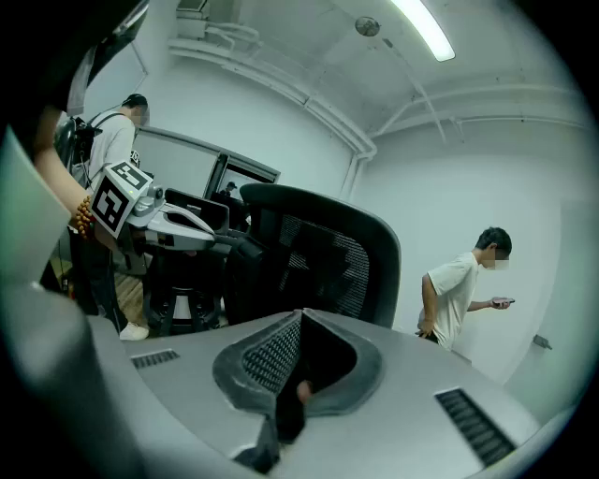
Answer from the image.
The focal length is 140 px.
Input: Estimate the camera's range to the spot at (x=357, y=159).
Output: 2634 millimeters
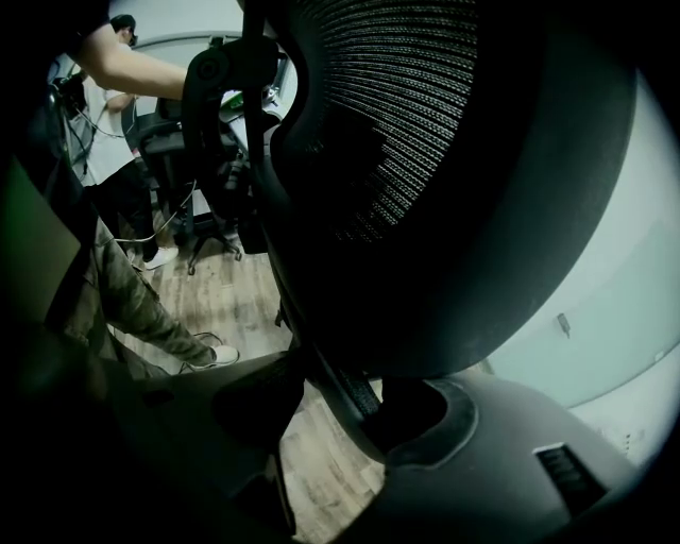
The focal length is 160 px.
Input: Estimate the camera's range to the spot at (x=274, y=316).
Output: 1042 millimeters
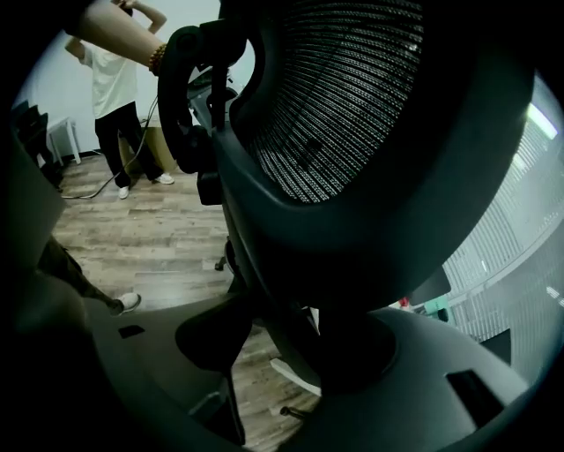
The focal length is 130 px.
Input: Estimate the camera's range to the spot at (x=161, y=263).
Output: 785 millimeters
